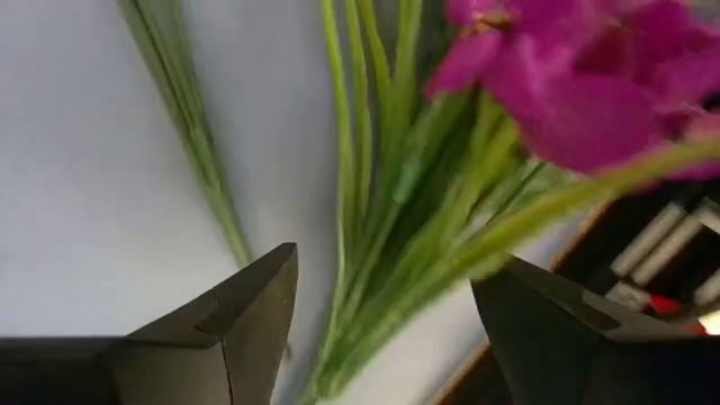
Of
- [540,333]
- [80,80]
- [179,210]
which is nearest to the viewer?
[540,333]

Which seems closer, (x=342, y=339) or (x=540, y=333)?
(x=540, y=333)

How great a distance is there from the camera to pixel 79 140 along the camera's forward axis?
114 millimetres

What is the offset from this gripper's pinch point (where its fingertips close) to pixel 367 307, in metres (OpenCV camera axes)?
(-0.007, 0.021, 0.025)

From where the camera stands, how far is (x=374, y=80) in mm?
116

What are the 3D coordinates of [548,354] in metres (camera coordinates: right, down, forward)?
(0.037, 0.031, 0.071)

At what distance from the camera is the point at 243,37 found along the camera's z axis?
0.346ft

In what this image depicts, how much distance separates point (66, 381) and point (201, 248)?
0.342 feet

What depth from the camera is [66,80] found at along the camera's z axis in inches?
4.15

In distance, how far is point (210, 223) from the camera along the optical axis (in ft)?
0.43

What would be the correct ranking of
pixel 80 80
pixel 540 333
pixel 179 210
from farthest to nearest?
1. pixel 179 210
2. pixel 80 80
3. pixel 540 333

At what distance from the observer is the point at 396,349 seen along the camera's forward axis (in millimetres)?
172

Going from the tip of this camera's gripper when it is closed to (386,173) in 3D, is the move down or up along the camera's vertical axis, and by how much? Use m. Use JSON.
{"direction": "up", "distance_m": 0.027}

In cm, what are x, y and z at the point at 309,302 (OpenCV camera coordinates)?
(-2.0, 4.3, 15.4)

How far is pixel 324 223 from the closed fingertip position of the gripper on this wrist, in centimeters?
3.8

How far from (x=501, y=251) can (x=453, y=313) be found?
8.0cm

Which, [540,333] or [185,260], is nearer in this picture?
[540,333]

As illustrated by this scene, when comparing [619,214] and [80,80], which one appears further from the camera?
[619,214]

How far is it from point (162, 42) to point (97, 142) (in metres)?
0.04

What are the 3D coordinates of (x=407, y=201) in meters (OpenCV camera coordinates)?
(0.016, 0.001, 0.118)

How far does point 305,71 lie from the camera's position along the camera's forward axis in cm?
11.2

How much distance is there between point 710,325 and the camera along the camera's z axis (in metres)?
0.14

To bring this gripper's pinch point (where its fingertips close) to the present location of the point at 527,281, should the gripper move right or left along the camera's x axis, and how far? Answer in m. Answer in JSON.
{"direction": "right", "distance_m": 0.026}

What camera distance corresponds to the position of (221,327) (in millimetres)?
60

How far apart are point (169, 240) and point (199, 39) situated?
0.234 feet

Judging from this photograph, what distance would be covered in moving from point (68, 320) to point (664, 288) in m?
0.23

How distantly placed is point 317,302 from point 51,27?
0.412 feet
